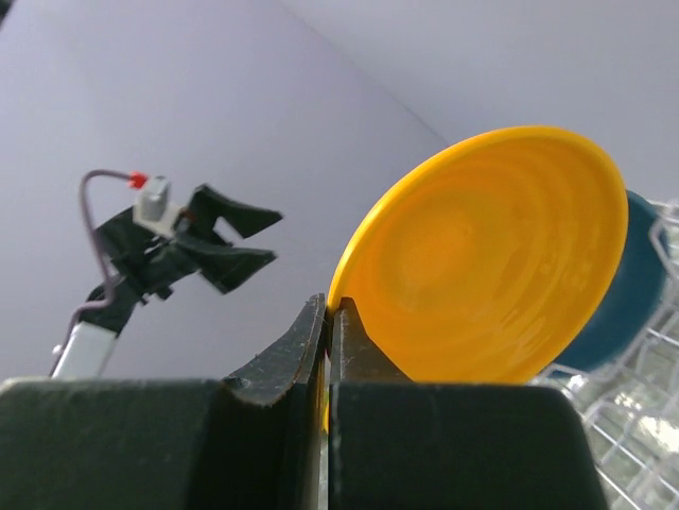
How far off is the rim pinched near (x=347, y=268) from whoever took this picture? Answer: It's about 13.0 centimeters away.
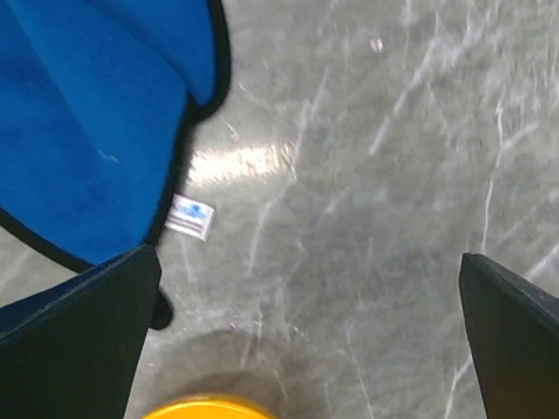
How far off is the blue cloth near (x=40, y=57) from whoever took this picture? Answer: It's about 29.1 centimeters away.
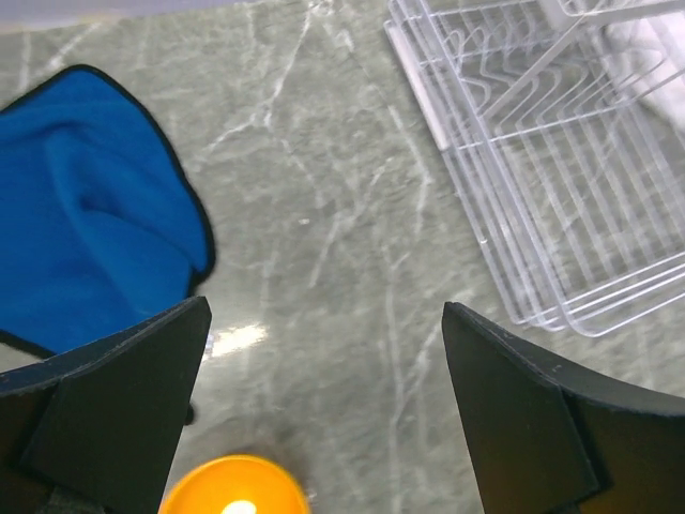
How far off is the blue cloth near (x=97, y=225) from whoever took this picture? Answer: It's about 35.0 centimeters away.
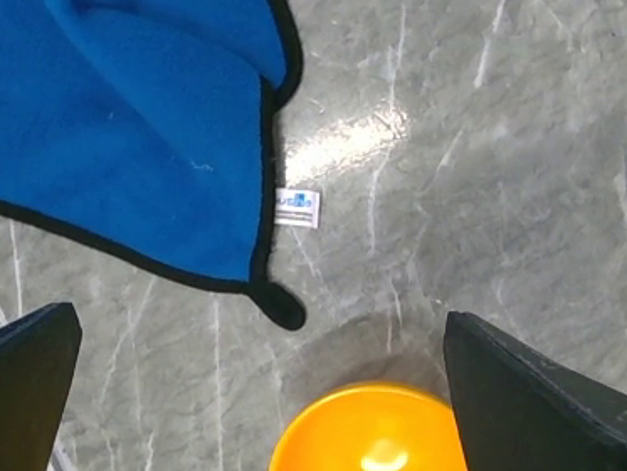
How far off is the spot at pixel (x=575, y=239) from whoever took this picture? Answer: It's about 34.9 centimeters away.
